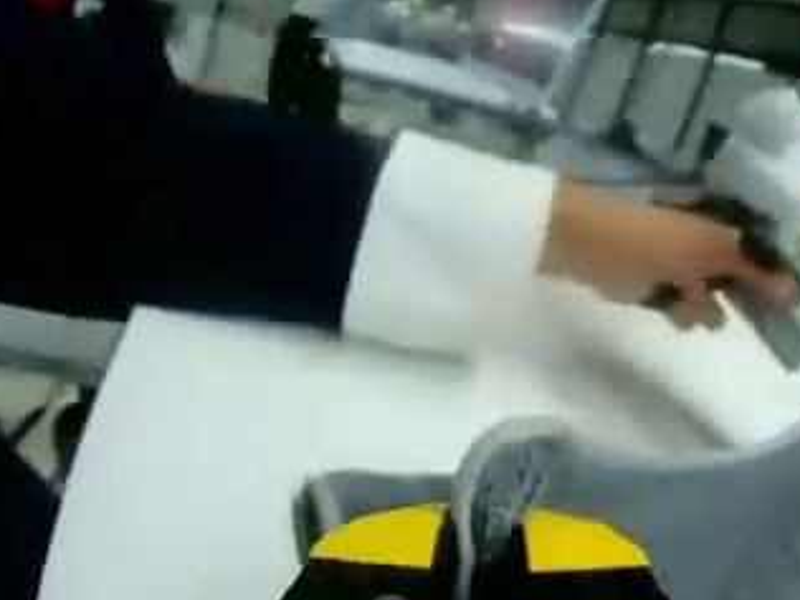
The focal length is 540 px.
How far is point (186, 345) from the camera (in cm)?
23.5
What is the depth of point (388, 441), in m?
0.227
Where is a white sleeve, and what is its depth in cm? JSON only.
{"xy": [456, 226], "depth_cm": 27.1}
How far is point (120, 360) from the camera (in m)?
0.205
